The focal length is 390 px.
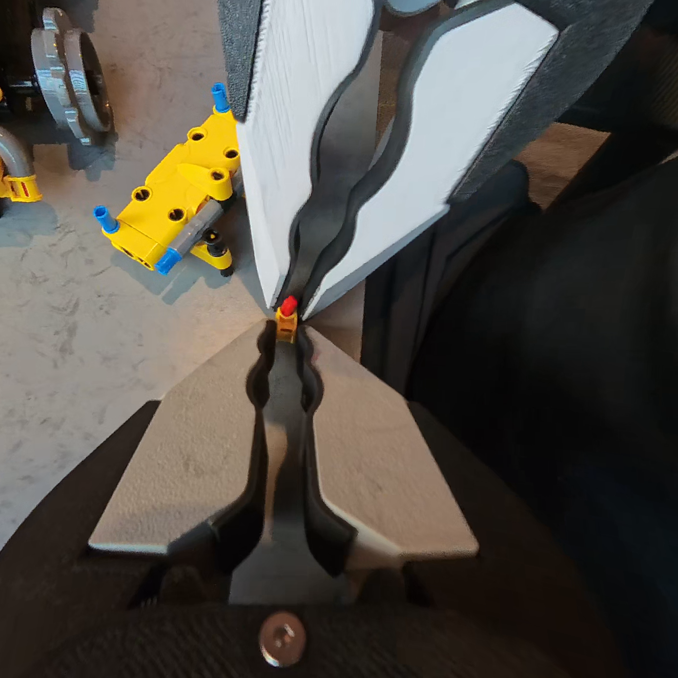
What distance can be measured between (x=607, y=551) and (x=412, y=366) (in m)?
0.136

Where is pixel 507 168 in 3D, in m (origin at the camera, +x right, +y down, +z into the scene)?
(0.113, -0.117, 0.301)

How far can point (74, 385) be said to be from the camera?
0.409ft

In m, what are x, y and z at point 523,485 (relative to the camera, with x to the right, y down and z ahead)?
(0.080, 0.067, 0.185)

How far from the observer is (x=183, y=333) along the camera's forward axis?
14.1cm

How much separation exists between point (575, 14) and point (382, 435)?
97mm

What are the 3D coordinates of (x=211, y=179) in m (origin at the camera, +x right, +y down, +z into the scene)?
(-0.044, -0.053, 0.132)

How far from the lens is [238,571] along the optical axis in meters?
0.124

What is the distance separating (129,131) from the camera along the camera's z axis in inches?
6.24

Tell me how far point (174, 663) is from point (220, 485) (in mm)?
30

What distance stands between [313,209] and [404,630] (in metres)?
0.156

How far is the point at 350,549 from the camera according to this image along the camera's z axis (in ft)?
0.221

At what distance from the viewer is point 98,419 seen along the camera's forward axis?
0.407 ft

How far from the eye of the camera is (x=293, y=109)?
0.342 ft

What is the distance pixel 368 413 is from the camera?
92 mm

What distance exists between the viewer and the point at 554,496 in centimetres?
17.4

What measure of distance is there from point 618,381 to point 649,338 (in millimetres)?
19
